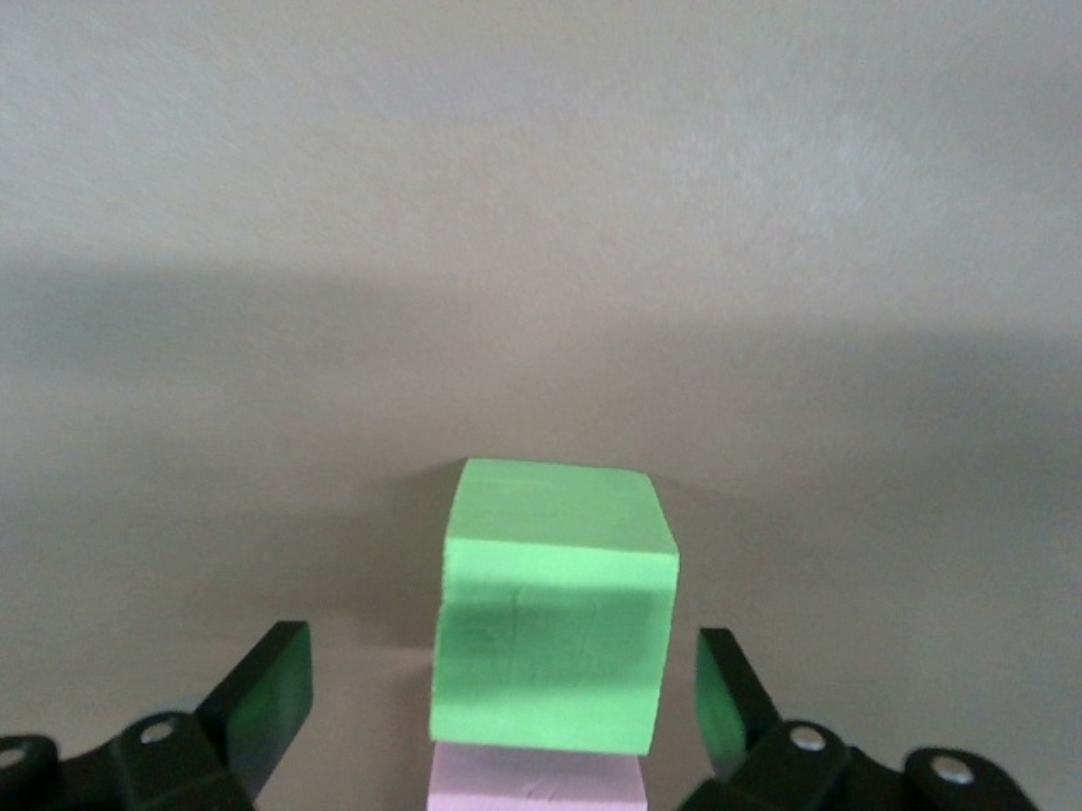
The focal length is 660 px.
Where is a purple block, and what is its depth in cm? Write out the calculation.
Pixel: (535, 784)
Edges: (430, 776), (641, 776)
Size in pixels = 641 - 430 = 211 px
Actual size ≈ 5.5 cm
Distance = focal length · actual size / size in pixels = 660 · 5.5 / 211 = 17.2 cm
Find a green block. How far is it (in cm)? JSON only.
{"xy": [557, 612], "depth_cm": 15.1}
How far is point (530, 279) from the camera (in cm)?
19.8
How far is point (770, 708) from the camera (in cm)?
11.7
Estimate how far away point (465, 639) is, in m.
0.151
